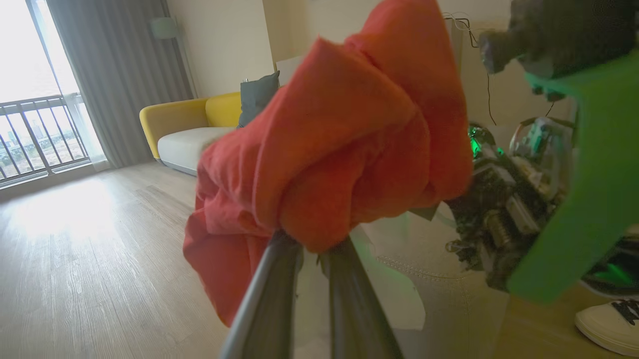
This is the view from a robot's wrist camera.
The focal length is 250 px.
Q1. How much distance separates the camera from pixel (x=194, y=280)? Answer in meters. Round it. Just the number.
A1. 0.9

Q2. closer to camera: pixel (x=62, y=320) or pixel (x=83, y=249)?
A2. pixel (x=62, y=320)

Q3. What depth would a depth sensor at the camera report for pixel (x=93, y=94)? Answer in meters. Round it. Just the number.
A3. 2.7

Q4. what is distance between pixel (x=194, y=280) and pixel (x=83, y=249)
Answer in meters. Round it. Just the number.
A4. 0.8

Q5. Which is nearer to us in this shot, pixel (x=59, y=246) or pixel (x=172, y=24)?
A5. pixel (x=59, y=246)

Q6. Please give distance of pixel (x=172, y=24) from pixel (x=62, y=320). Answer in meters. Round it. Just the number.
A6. 3.5

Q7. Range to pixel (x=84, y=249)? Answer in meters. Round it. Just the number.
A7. 1.2

